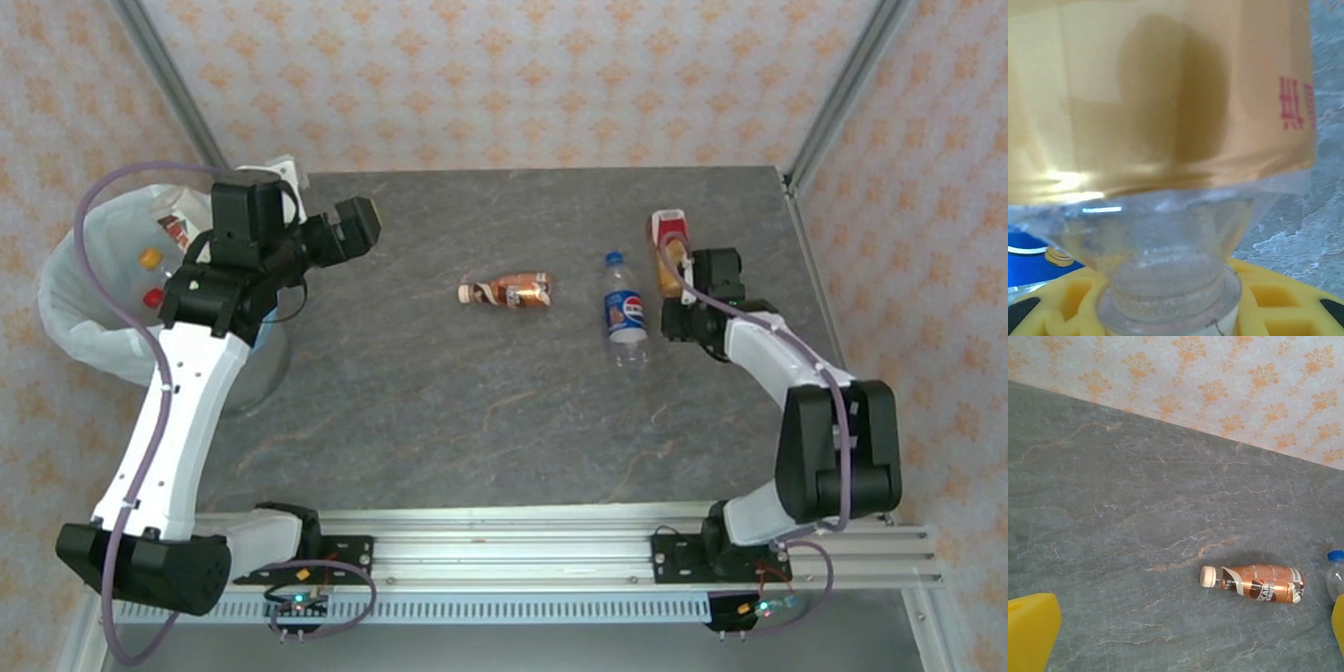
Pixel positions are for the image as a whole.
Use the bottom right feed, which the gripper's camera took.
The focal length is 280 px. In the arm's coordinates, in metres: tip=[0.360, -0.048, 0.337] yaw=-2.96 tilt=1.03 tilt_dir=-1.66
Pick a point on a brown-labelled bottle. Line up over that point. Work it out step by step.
Brown-labelled bottle: pixel (1262, 582)
Spot straight below the gripper: (1098, 646)
Offset right in the image ≈ 0.223 m
Offset up in the image ≈ 0.089 m
Image right, in the arm's axes = (cos(yaw), sin(yaw)) = (cos(-2.96), sin(-2.96)) = (-0.984, -0.181)
Image up, in the arm's axes = (-sin(yaw), cos(yaw)) = (0.181, -0.984)
Move = offset right × image right + offset up × image up = 0.223 × (-0.984, -0.181) + 0.089 × (0.181, -0.984) = (-0.203, -0.128) m
Goal = tip + move = (0.360, -0.048) + (-0.203, -0.128) = (0.157, -0.176) m
Distance to move = √((-0.203)² + (-0.128)²) = 0.240 m
Already lined up (within 0.02 m)? 0.240 ≥ 0.02, so no
